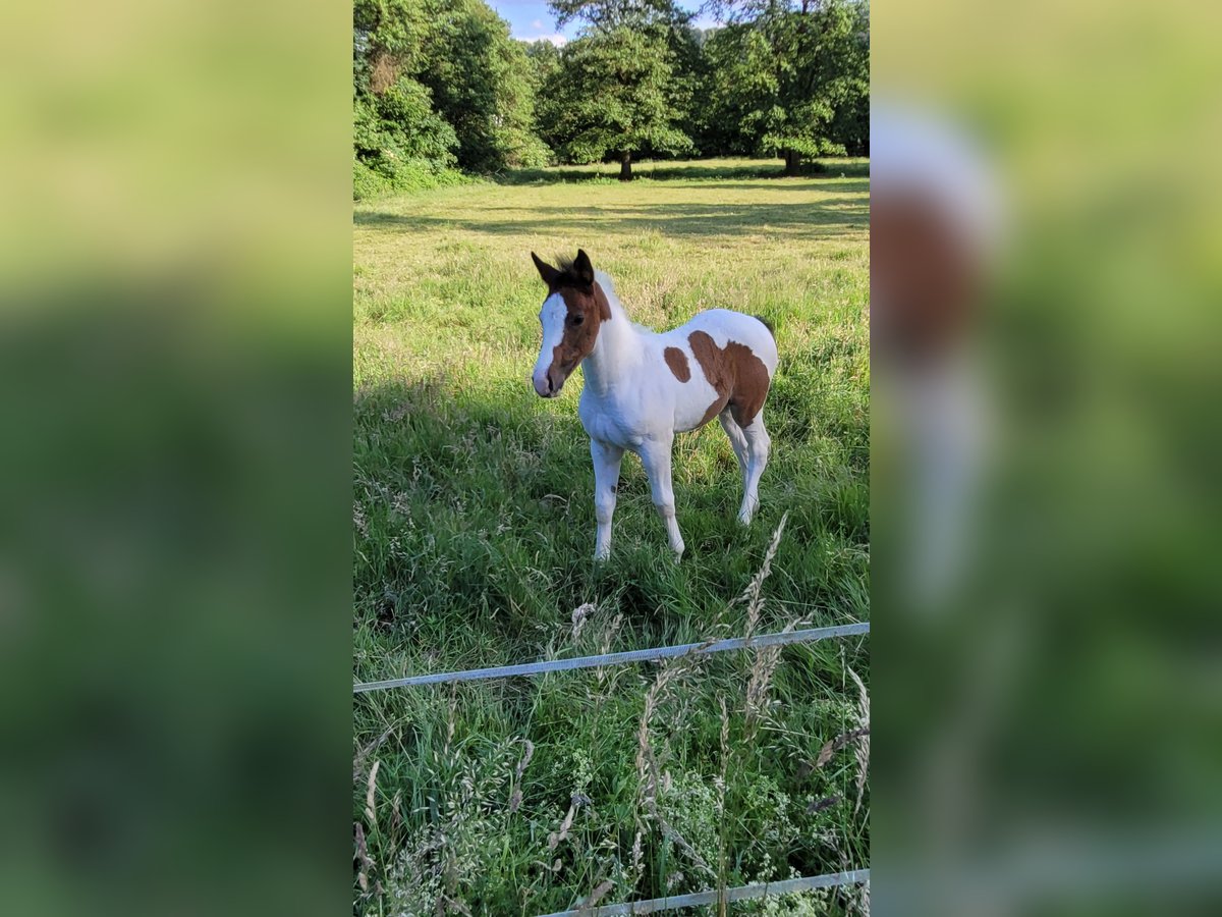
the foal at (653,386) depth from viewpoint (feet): 11.8
